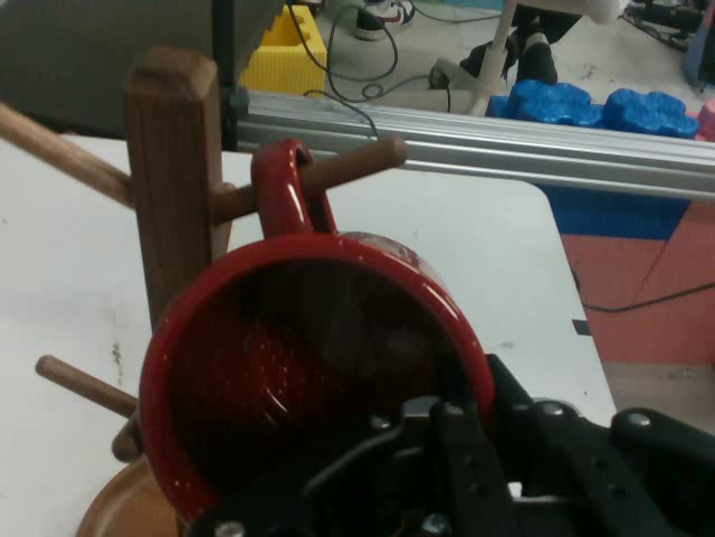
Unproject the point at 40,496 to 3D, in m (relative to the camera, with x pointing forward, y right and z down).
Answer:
(0.423, -0.197, 0.142)

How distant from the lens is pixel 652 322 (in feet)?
4.10

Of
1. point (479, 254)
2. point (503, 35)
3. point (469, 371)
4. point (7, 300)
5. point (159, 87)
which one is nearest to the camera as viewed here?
point (469, 371)

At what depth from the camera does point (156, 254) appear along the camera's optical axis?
217 millimetres

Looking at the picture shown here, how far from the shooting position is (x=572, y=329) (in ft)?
1.91

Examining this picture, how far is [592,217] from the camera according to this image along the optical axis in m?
1.05

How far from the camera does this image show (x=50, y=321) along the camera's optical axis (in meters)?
0.52

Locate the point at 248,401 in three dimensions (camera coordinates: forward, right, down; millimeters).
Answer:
(213, -34, 42)

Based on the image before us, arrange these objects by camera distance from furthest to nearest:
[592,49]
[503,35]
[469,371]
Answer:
[592,49] → [503,35] → [469,371]

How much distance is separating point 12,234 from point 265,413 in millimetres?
462

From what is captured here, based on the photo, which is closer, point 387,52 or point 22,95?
point 22,95

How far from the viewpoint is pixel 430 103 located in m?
1.74

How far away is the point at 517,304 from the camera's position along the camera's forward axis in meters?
0.59

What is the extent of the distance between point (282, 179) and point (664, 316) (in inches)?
47.52

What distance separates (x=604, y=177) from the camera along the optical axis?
91.6 centimetres

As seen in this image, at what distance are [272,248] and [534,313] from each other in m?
0.47

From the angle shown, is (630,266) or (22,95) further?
(630,266)

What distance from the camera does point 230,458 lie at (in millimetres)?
195

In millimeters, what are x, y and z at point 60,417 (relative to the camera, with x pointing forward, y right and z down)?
(464, -202, 102)

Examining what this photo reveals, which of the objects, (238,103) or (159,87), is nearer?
(159,87)

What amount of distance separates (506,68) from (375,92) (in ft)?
1.28

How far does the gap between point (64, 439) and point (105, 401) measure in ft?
0.63

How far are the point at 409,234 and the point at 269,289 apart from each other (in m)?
0.45
